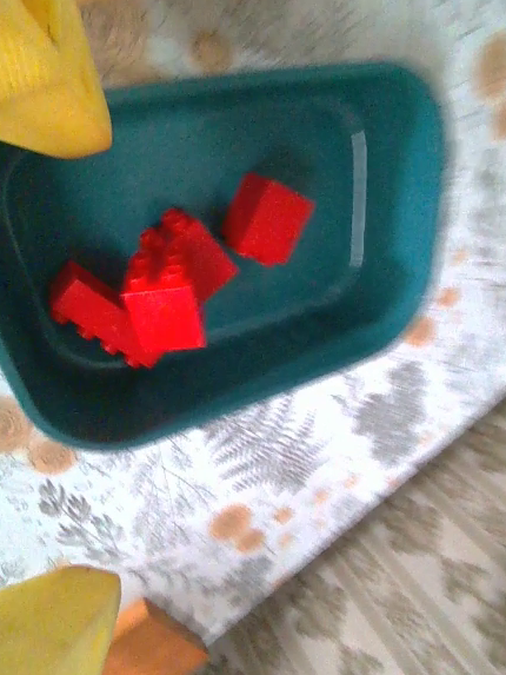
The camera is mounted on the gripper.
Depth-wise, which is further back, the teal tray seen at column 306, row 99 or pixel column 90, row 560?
pixel column 90, row 560
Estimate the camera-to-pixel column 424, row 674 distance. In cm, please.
approx. 41.7 cm
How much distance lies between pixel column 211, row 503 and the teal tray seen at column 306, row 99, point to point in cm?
approx. 30.6 cm
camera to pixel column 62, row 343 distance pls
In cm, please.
approx. 26.4 cm
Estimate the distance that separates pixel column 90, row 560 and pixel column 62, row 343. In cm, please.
approx. 18.9 cm
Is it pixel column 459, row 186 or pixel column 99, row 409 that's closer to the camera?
pixel column 99, row 409
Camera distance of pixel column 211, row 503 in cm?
approx. 38.1 cm
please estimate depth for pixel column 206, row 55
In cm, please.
approx. 23.9 cm
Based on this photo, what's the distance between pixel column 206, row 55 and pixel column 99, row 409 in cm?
approx. 19.5 cm
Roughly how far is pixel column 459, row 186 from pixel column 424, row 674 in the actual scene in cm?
approx. 44.0 cm
